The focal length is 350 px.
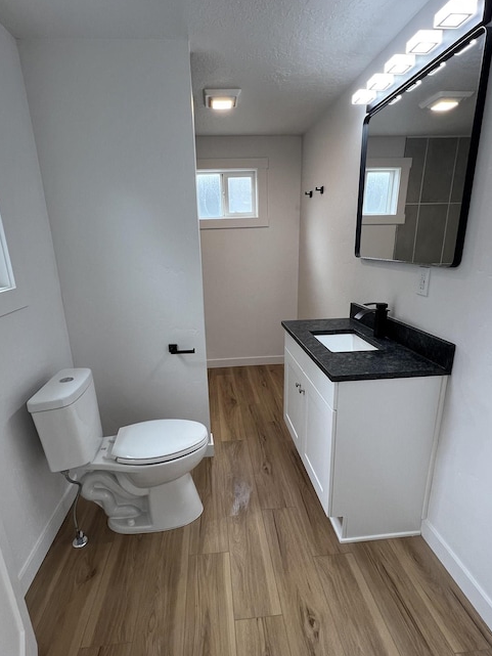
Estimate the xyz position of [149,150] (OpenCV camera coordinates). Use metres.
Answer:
(-0.49, -0.90, 1.79)

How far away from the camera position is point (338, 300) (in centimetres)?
262

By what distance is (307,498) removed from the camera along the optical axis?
6.16ft

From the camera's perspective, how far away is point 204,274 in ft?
11.7

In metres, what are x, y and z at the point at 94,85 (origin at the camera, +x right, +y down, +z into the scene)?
(-0.74, -1.17, 1.71)

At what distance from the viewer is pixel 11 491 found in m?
1.37

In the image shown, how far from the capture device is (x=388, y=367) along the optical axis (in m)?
1.48

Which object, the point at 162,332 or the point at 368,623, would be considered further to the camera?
the point at 162,332

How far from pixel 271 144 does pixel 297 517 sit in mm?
3100

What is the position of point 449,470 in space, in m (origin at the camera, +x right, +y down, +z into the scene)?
(0.87, 0.61, 1.46)

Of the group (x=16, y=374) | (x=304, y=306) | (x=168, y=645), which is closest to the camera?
(x=168, y=645)

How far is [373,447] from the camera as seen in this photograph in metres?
1.51

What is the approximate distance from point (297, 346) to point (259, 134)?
2.25m

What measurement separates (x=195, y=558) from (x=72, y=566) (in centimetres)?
56

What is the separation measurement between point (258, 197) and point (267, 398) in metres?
1.93

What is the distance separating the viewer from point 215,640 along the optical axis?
1.20 metres

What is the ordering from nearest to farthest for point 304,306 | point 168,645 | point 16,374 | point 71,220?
point 168,645, point 16,374, point 71,220, point 304,306

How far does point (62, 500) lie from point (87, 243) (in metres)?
1.38

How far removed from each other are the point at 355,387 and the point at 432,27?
1.46m

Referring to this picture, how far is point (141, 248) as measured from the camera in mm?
1889

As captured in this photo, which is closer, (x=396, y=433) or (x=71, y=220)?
(x=396, y=433)

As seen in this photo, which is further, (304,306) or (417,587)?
(304,306)

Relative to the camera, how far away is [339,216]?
2.52 meters
